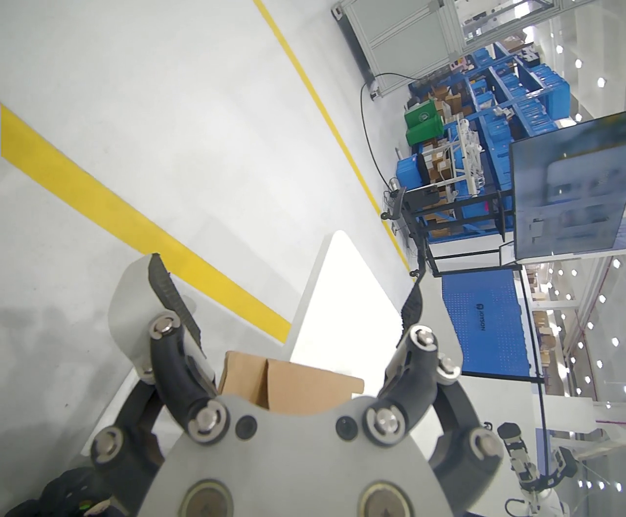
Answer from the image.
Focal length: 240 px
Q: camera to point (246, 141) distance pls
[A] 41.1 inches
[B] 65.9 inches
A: A
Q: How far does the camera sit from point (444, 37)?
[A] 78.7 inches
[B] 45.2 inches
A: A
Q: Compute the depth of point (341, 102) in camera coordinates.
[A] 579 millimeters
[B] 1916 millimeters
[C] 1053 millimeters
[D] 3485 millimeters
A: B
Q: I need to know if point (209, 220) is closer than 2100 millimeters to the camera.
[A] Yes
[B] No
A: A
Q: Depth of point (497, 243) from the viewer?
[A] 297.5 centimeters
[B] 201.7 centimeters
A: A
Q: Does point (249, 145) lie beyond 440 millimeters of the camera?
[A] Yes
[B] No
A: A
